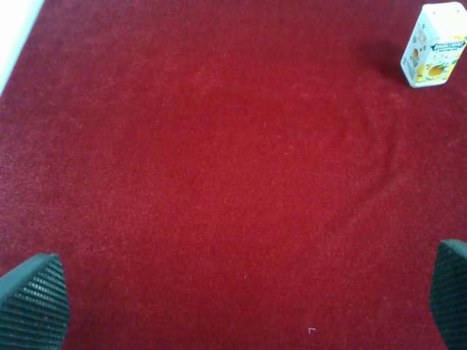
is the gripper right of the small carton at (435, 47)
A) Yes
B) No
B)
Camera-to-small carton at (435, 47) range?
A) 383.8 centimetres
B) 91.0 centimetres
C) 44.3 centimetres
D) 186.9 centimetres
C)
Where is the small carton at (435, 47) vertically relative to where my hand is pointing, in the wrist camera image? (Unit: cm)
1.2 centimetres up.
